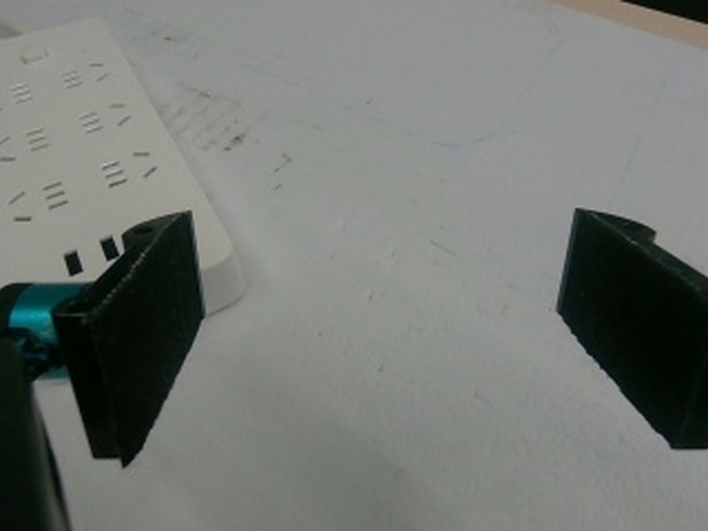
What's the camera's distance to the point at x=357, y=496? 164mm.
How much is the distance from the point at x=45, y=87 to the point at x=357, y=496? 251mm.
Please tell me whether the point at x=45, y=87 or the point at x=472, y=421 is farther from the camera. The point at x=45, y=87.
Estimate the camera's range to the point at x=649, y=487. 169mm.
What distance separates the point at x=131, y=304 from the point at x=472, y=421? 139mm.
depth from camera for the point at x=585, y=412 183mm.
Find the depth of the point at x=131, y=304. 79mm.
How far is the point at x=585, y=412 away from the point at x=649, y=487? 30mm.
